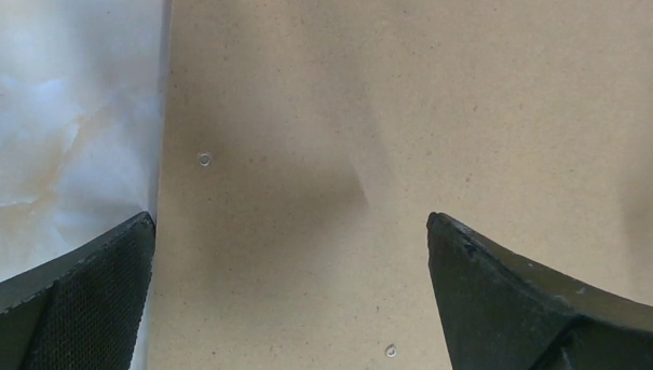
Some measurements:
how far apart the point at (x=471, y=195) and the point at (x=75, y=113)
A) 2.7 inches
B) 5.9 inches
B
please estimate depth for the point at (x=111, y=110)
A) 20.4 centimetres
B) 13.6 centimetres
B
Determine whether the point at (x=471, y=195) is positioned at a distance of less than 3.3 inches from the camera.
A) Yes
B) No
B
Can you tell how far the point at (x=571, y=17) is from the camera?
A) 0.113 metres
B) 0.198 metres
B
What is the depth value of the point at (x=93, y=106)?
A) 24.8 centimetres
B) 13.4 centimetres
B
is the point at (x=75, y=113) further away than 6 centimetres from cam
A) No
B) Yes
B
